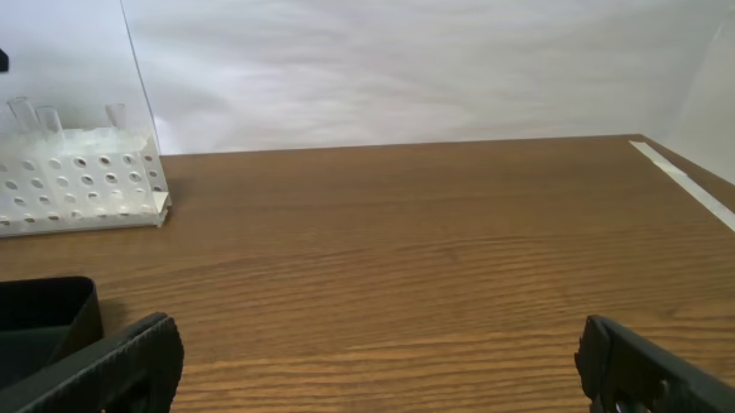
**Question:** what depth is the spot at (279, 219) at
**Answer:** 468 mm

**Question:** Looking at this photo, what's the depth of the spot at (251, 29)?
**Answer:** 540 mm

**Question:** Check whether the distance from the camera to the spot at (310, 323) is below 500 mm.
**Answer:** Yes

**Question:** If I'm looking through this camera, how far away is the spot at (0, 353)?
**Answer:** 308 mm

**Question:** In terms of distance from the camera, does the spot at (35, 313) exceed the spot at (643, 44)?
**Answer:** No

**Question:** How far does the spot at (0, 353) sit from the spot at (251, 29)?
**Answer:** 426 mm

